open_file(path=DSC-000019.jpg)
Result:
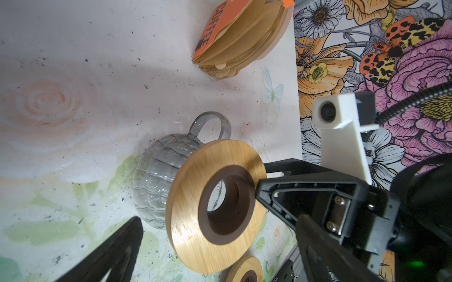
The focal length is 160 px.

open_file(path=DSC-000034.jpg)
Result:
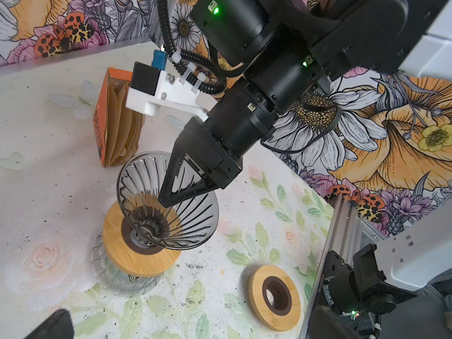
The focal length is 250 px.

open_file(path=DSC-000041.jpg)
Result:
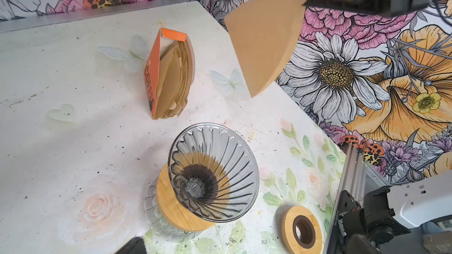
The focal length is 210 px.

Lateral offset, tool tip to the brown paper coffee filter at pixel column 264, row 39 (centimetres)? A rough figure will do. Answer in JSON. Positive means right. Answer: {"right_cm": 2}
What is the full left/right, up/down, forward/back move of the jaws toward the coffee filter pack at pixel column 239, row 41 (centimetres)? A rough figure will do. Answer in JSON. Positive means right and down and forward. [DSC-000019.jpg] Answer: {"right_cm": 3, "down_cm": -10, "forward_cm": 20}
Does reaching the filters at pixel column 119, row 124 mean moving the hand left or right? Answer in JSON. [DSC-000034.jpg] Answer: {"value": "left"}
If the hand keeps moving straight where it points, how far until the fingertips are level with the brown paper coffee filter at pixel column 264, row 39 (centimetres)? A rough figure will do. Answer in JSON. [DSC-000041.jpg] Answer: {"value_cm": 20}
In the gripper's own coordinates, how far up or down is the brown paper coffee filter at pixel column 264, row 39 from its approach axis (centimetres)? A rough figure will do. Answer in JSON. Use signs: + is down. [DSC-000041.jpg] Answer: {"down_cm": -7}
